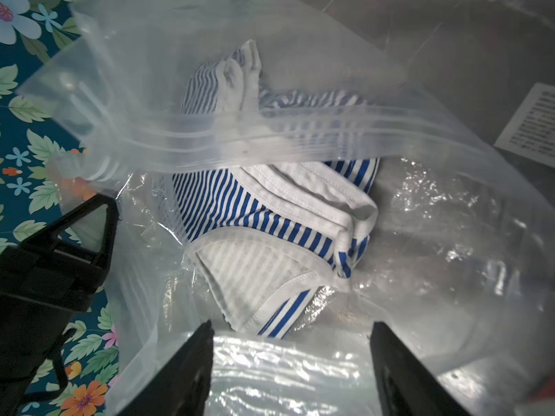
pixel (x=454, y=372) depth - 136 millimetres.
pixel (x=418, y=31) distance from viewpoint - 143 millimetres.
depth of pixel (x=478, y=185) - 126 millimetres.
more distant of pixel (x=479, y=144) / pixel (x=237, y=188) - Pixel (x=237, y=188).
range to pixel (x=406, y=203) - 150 millimetres.
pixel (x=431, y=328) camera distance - 143 millimetres.
